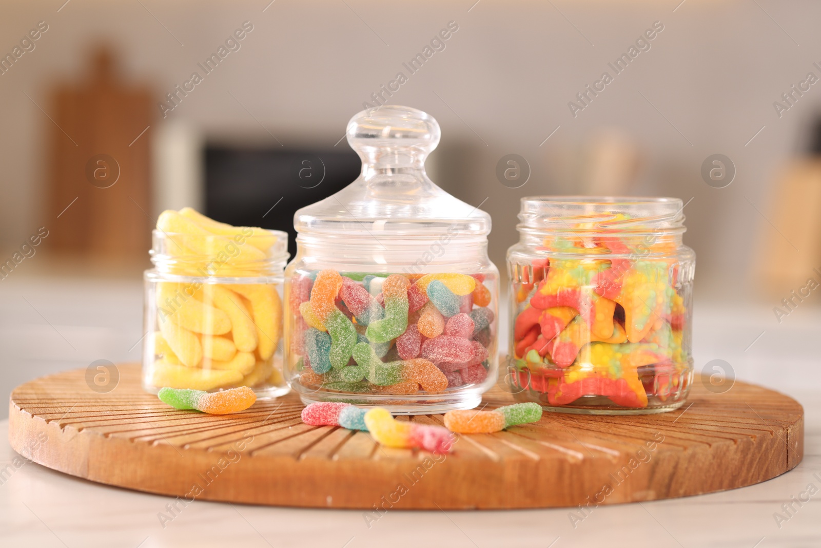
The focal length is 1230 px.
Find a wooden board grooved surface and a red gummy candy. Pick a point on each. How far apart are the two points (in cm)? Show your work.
Wooden board grooved surface: at (400, 473), depth: about 55.5 cm
Red gummy candy: at (447, 349), depth: about 64.8 cm
Offset across the image: about 5.6 cm
Depth offset = 64.8 - 55.5 = 9.3 cm
Straight-line distance = sqrt(offset across the image^2 + depth offset^2) = sqrt(5.6^2 + 9.3^2) = 10.9 cm
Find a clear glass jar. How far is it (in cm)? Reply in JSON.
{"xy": [391, 281], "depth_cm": 64.3}
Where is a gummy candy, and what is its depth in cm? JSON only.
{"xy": [492, 418], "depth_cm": 61.6}
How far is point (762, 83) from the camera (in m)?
1.611
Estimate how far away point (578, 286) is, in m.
0.660
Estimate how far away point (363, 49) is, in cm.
170.4
